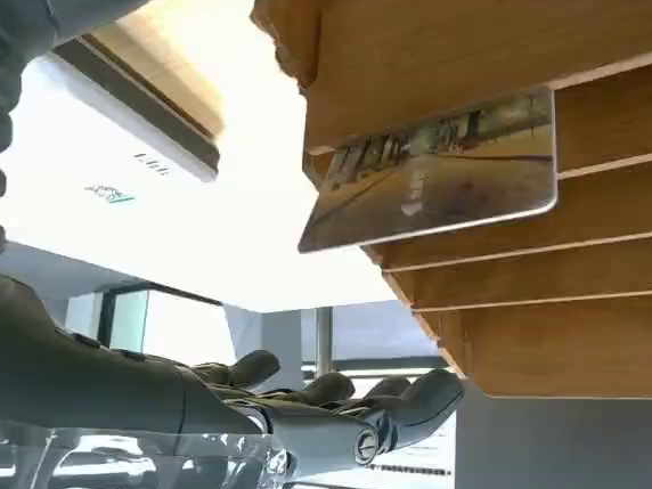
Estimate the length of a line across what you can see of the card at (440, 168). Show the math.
Physical size ≈ 5.6 cm
Edge pixels: (319, 192), (557, 147)
Size in pixels = √((557 - 319)² + (192 - 147)²) = 242 px
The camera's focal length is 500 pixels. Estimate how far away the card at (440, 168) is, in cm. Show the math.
Depth = focal length × physical size / size in pixels = 500 × 5.6 / 242 = 11.6 cm
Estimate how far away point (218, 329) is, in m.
3.93
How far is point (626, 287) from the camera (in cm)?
15.7
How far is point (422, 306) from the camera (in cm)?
19.0
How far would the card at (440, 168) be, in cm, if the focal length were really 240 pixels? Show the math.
Depth = focal length × physical size / size in pixels = 240 × 5.6 / 242 = 5.6 cm
